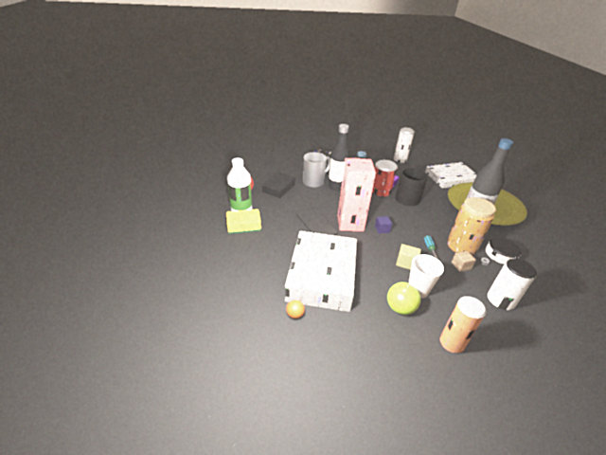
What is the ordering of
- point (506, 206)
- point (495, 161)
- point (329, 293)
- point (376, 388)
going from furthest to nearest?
1. point (506, 206)
2. point (495, 161)
3. point (329, 293)
4. point (376, 388)

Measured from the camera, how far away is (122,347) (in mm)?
742

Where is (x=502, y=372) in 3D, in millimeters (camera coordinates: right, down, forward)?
(423, 306, 737)

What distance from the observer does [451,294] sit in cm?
89.8

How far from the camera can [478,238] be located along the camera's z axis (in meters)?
0.97

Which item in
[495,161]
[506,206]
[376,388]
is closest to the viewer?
[376,388]

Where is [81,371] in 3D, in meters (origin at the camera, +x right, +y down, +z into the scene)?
(-0.444, 0.288, 0.698)

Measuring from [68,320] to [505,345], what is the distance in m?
0.99

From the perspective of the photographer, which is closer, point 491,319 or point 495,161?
point 491,319

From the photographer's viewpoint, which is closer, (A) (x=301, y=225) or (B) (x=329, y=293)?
(B) (x=329, y=293)

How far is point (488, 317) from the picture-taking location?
33.36 inches

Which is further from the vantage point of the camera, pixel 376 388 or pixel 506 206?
pixel 506 206

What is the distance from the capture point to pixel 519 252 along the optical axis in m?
0.98

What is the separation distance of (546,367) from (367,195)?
57.5 centimetres

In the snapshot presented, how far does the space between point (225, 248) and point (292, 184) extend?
37.8 centimetres

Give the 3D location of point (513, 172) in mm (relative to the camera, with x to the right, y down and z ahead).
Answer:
(857, -222, 1415)

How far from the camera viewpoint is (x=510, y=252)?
98.2cm

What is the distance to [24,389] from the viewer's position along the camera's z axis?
666 mm

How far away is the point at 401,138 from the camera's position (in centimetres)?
137.4

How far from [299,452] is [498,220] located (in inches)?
36.85

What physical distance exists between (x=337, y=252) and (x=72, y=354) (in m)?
0.63

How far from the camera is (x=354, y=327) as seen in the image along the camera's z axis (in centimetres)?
80.7

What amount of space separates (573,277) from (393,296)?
0.56 metres
